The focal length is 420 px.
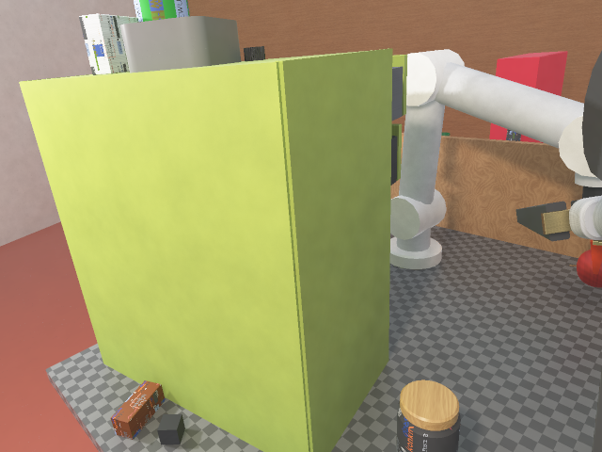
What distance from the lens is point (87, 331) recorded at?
6.457ft

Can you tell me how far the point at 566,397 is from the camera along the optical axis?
61.7 cm

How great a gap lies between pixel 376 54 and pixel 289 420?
43.9 cm

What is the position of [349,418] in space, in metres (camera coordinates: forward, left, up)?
(0.592, -0.067, -0.267)

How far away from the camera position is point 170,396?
0.65m

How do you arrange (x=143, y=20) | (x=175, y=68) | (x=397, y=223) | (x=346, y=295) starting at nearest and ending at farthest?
1. (x=175, y=68)
2. (x=346, y=295)
3. (x=143, y=20)
4. (x=397, y=223)

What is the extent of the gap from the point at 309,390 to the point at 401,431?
4.28 inches

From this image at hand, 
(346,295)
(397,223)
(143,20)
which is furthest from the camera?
(397,223)

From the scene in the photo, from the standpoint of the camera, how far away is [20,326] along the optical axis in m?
2.05

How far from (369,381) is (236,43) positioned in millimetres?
509

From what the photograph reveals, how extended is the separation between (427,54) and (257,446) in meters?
0.73

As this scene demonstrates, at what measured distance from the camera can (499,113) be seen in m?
0.76

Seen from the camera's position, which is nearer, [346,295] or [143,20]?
[346,295]

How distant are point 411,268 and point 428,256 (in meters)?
0.05

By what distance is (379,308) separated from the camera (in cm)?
63.0

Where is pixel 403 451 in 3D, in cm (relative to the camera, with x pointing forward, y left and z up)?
(47.5, -11.4, -24.9)

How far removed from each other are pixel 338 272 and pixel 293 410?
0.551 feet

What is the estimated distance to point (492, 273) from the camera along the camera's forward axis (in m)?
0.95

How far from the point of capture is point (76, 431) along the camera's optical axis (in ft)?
4.68

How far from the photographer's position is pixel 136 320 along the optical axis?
2.031 ft

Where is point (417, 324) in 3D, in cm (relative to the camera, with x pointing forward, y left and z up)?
(79.4, -21.4, -18.2)
